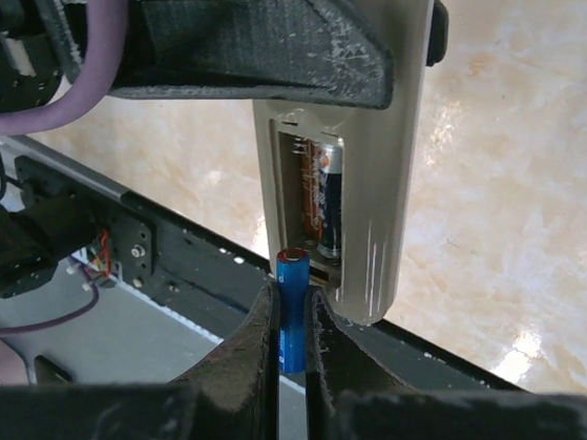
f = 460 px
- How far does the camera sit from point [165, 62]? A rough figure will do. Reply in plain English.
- In camera coordinates, point [165, 62] has a depth of 12 centimetres.
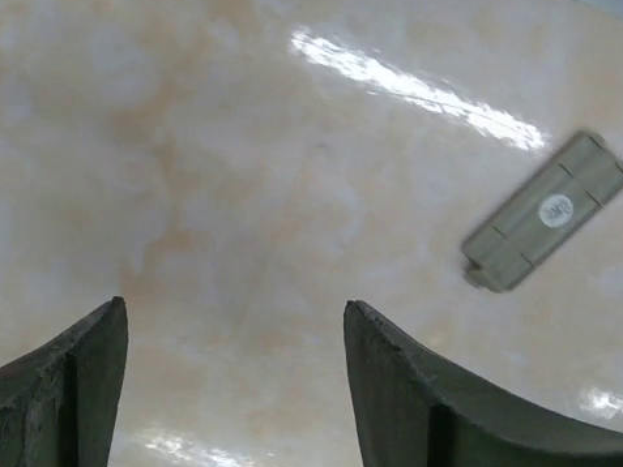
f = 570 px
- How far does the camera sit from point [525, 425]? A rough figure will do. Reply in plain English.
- In camera coordinates, point [525, 425] has a depth of 8 centimetres.
